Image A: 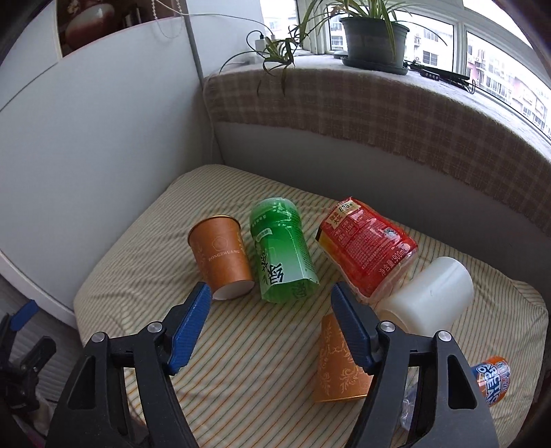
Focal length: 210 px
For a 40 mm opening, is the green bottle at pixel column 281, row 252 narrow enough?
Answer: no
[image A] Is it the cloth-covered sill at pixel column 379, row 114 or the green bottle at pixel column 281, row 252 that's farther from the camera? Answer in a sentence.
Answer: In terms of distance to the camera, between the cloth-covered sill at pixel column 379, row 114 and the green bottle at pixel column 281, row 252 the larger belongs to the cloth-covered sill.
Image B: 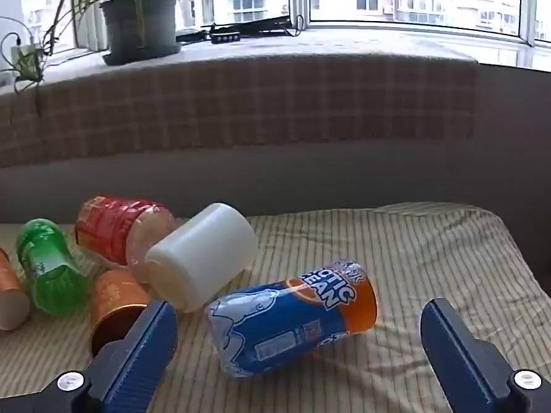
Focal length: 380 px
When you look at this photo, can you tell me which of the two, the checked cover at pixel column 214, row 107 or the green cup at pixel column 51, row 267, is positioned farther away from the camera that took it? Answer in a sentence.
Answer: Between the green cup at pixel column 51, row 267 and the checked cover at pixel column 214, row 107, the one that lies farther from the camera is the checked cover.
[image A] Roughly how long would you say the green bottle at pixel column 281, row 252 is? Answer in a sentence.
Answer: In the real world, the longest dimension of the green bottle at pixel column 281, row 252 is about 120 mm.
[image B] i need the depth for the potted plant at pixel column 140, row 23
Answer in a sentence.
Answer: The potted plant at pixel column 140, row 23 appears at a camera distance of 532 mm.
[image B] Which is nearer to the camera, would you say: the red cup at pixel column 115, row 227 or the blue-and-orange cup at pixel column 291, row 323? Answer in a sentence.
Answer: Weighing the red cup at pixel column 115, row 227 against the blue-and-orange cup at pixel column 291, row 323 for camera distance, the nearer is the blue-and-orange cup.
